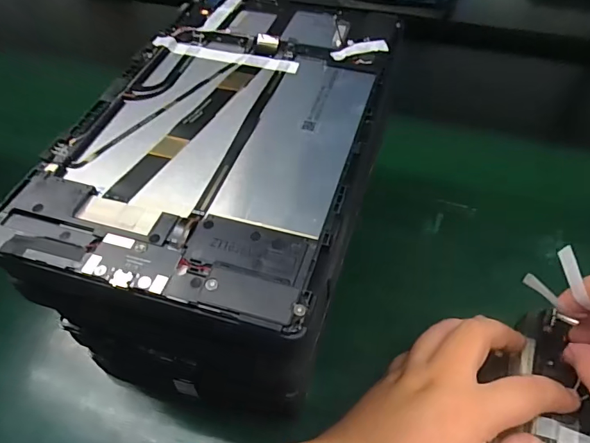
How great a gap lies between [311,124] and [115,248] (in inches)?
4.57

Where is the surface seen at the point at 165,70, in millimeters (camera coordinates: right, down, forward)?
(-78, -91, 268)

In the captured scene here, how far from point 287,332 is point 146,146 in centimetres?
12.6

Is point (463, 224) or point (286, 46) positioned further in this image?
point (463, 224)

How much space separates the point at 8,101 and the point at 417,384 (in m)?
0.601

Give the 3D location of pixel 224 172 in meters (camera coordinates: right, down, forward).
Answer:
(-0.034, -0.023, 0.210)

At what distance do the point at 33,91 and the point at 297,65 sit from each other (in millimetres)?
516

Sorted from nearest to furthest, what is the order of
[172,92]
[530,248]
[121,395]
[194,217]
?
[194,217] < [172,92] < [121,395] < [530,248]

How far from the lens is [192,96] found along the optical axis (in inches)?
9.78

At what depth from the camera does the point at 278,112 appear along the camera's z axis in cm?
24.0

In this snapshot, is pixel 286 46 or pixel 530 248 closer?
pixel 286 46

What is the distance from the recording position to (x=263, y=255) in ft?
0.570

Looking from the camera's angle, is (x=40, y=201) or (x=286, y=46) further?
(x=286, y=46)

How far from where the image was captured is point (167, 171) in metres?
0.210

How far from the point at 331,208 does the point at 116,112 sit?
0.444ft

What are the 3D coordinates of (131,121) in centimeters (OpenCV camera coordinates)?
(-8.8, -5.3, 23.6)

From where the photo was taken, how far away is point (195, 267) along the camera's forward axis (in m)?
0.171

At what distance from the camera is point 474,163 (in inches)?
15.34

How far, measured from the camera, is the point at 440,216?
37.5cm

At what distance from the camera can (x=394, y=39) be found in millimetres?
279

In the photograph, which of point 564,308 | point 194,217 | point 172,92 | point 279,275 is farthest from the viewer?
point 172,92

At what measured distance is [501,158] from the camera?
0.389 meters

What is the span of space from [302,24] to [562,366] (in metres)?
0.260
